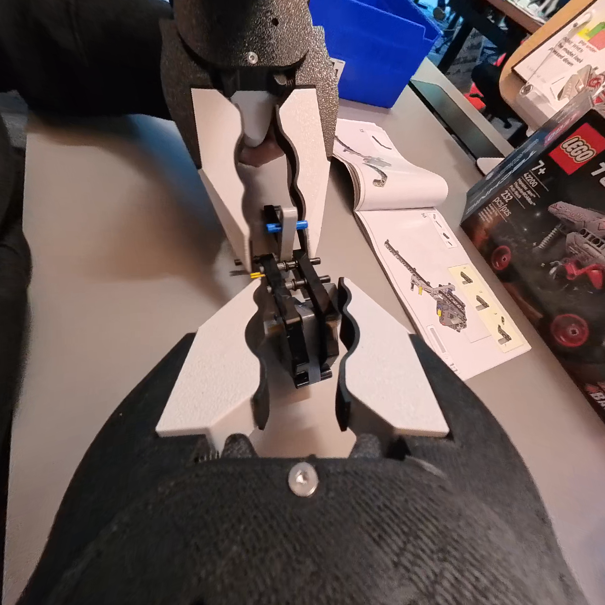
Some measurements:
**Question:** From the camera, how far is pixel (71, 254)?
**Answer:** 17.7 cm

**Question:** From the camera, how far is pixel (318, 216)?
**Answer:** 16.2 cm

**Question:** From the camera, how far is pixel (133, 170)?
**Answer:** 22.5 cm

**Question:** From the camera, how far is pixel (454, 8)?
**Answer:** 159.7 cm

**Question:** From the camera, how far is pixel (185, 230)?
**Answer:** 21.2 cm

**Question:** From the camera, how far is pixel (374, 417)?
**Answer:** 6.6 cm

**Question:** Can you tell how far pixel (448, 233) is from the camera?
**Answer:** 31.1 cm

**Question:** What is the true 3D distance from pixel (374, 417) to pixel (71, 254)?
**Answer:** 22.1 cm

